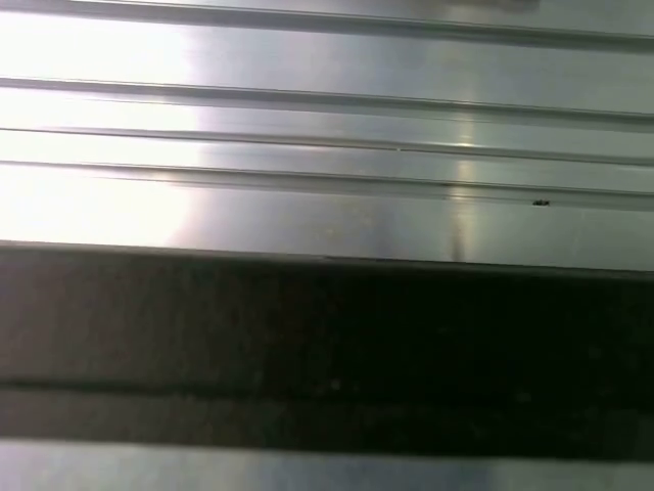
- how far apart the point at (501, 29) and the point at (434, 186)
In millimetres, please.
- 85 millimetres.
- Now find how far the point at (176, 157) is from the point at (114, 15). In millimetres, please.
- 74 millimetres.
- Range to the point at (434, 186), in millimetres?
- 205 millimetres.
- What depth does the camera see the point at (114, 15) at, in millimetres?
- 196 millimetres.
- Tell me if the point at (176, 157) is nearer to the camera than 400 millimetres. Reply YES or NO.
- YES.
